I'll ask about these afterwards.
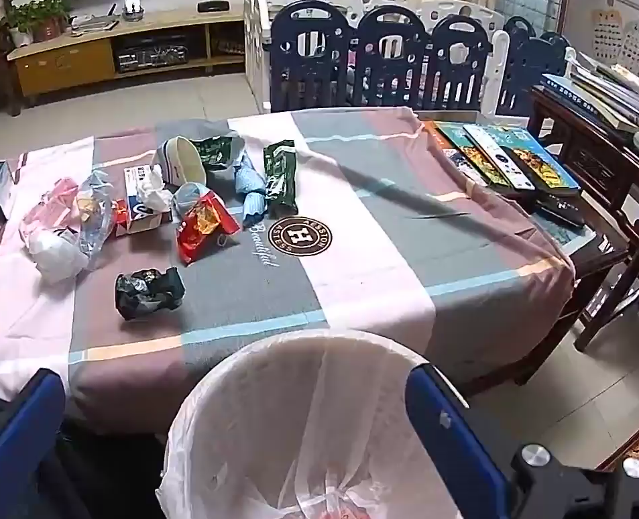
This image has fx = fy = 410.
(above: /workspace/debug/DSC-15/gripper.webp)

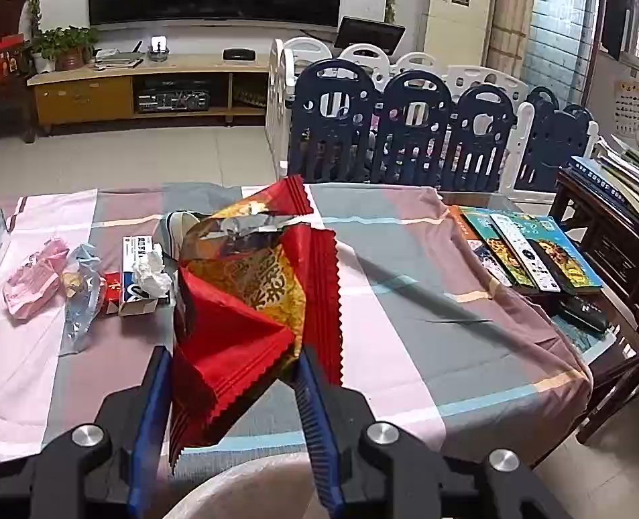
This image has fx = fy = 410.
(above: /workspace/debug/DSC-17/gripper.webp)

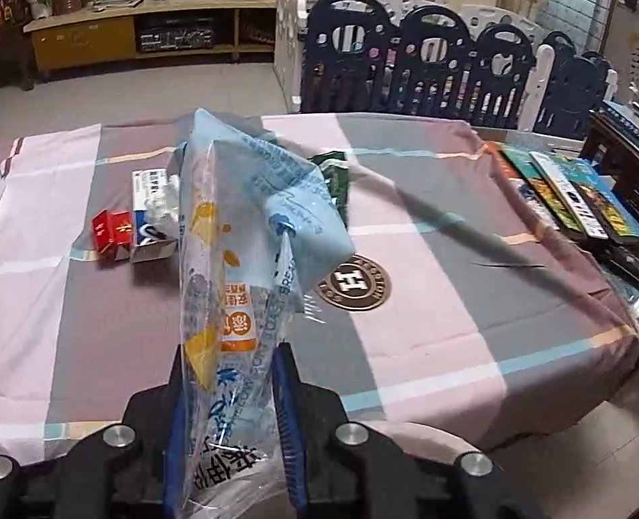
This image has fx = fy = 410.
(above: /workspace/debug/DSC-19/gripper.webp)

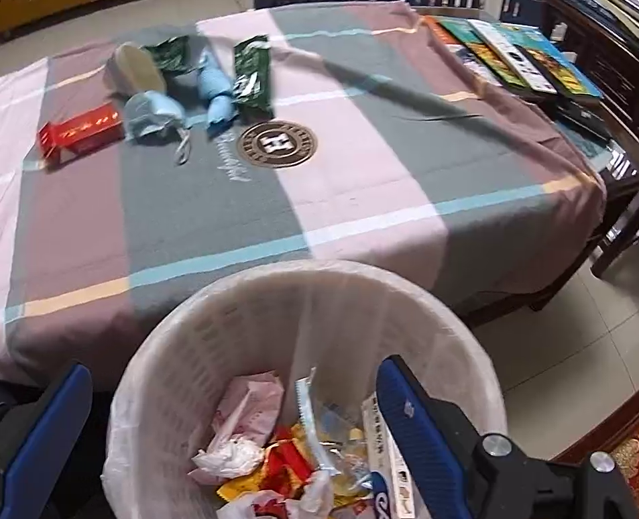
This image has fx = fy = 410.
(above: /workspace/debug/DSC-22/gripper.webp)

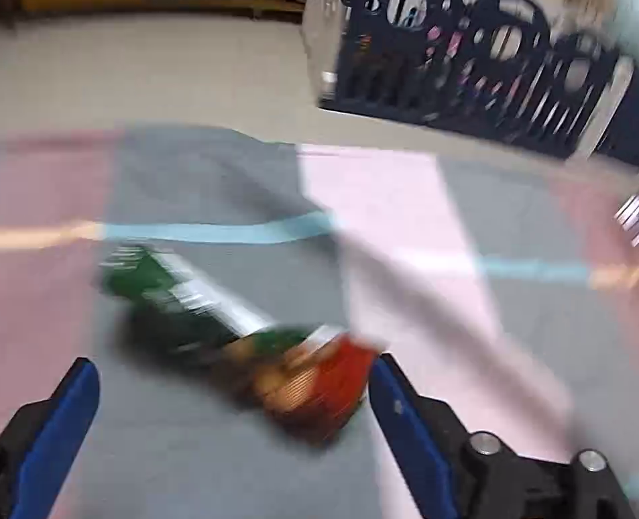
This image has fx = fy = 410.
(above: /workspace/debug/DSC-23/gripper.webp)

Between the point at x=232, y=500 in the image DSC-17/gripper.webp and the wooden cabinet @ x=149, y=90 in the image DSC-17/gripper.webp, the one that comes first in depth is the point at x=232, y=500 in the image DSC-17/gripper.webp.
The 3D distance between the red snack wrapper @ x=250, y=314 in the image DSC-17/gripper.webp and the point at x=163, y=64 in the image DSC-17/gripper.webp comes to 247.4 cm.
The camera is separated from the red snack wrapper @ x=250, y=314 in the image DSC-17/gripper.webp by 11.5 cm.
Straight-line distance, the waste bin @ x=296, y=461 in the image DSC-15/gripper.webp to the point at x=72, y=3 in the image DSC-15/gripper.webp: 290.7 cm.
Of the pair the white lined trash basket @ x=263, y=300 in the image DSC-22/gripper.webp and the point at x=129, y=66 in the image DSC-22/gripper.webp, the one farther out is the point at x=129, y=66 in the image DSC-22/gripper.webp.
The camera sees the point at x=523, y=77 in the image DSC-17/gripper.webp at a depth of 265.5 cm.
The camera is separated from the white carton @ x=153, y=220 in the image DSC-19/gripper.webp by 36.4 cm.
